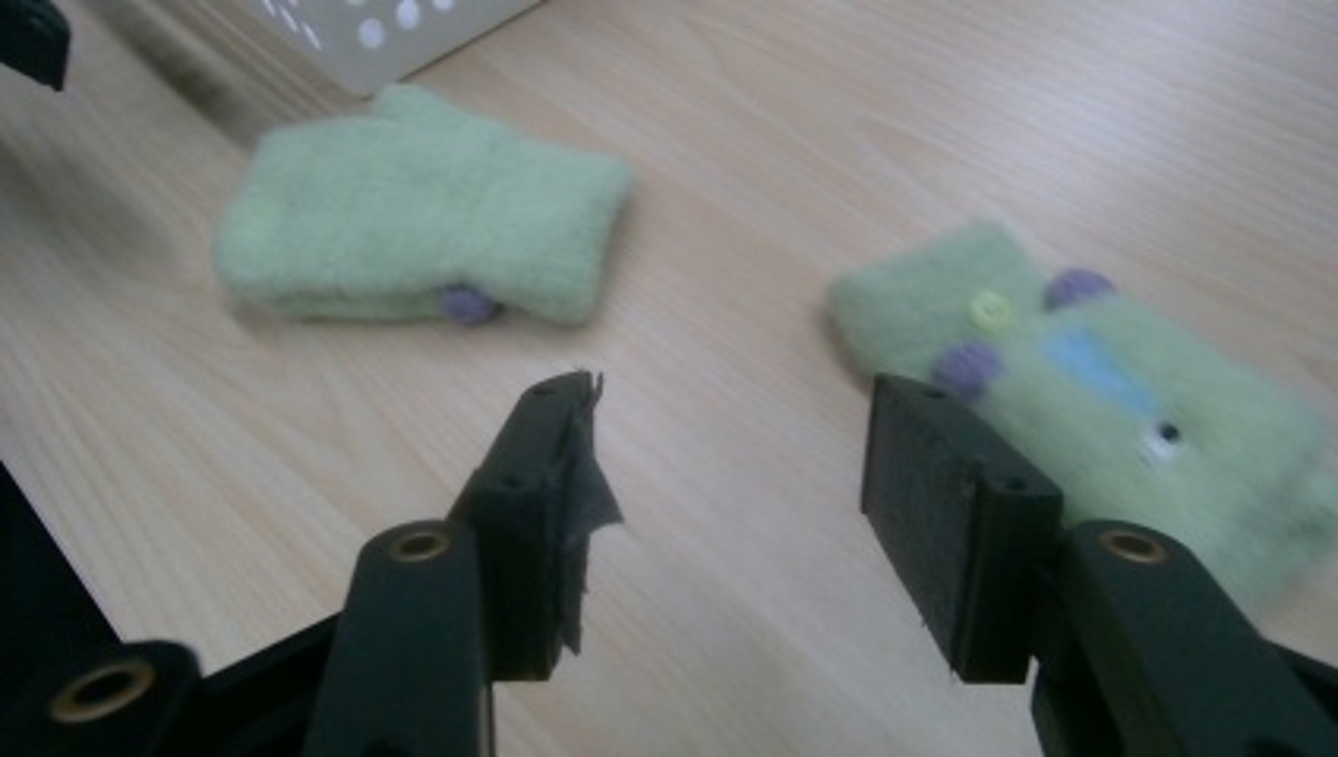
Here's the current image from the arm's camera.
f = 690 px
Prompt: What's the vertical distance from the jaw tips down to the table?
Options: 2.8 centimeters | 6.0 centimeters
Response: 6.0 centimeters

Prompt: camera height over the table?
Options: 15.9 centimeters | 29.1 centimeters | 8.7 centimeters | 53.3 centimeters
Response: 15.9 centimeters

